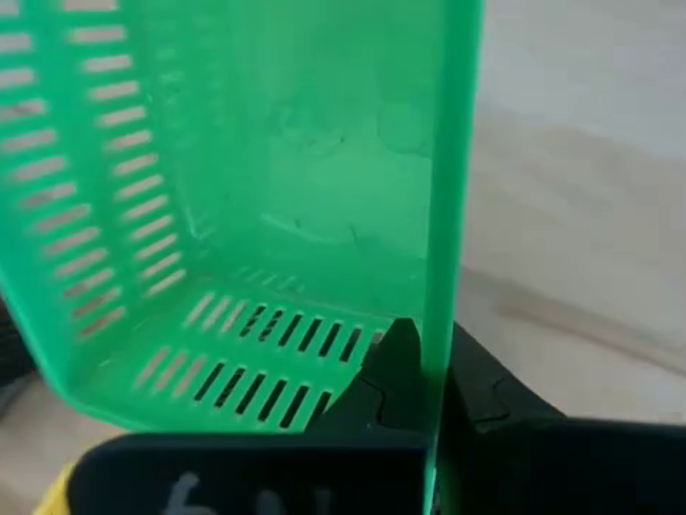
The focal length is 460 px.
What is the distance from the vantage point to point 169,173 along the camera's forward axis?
0.604 ft

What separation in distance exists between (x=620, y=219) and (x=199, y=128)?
183 millimetres

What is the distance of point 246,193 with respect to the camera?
0.183 metres

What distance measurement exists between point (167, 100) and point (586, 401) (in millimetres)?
256

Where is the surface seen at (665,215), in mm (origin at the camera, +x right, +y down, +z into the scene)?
(142, -19, 194)

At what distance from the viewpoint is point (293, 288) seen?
19.0 centimetres

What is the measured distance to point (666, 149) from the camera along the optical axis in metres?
0.191

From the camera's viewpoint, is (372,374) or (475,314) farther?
(475,314)

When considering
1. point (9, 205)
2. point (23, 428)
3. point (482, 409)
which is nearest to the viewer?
point (482, 409)

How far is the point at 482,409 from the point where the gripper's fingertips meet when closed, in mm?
45

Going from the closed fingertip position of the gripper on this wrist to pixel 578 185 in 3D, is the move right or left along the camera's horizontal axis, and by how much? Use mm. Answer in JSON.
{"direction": "right", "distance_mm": 90}

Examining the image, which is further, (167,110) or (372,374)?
(167,110)

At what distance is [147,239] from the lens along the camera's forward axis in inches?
7.17

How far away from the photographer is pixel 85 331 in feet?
0.541

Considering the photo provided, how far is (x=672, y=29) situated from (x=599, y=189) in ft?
0.248

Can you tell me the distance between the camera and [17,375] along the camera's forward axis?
31.9 cm

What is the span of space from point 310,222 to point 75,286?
8.5cm

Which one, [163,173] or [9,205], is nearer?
[9,205]

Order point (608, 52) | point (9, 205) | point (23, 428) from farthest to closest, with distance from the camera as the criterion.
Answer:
1. point (23, 428)
2. point (608, 52)
3. point (9, 205)

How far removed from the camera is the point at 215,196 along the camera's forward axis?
187mm

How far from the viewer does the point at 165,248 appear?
18.8cm

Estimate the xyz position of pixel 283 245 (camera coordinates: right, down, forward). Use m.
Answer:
(-0.023, -0.005, 0.186)

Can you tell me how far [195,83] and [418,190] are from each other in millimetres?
90

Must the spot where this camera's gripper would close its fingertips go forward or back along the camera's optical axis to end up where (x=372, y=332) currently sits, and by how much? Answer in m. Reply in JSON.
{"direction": "forward", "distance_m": 0.065}

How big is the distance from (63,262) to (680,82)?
10.00 inches

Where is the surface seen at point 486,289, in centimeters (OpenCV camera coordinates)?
(7.9, 1.8, 24.9)

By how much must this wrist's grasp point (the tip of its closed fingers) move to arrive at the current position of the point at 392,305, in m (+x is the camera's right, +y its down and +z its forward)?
(0.003, 0.000, 0.071)
